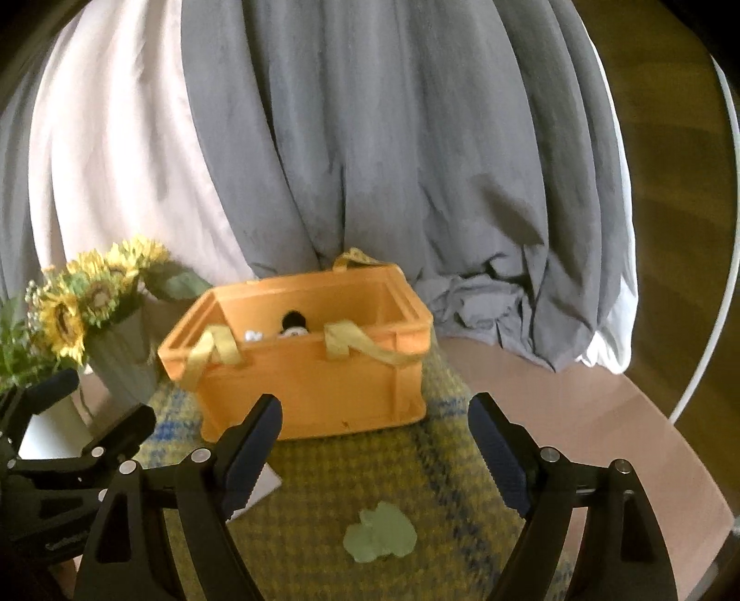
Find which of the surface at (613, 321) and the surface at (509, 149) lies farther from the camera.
the surface at (613, 321)

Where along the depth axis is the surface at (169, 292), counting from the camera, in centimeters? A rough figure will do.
35 centimetres

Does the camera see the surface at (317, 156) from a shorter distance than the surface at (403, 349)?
no

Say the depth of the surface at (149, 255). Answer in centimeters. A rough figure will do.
31 centimetres

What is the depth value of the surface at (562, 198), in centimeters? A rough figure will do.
31 centimetres

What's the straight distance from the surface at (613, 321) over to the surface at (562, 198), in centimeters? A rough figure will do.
24 centimetres

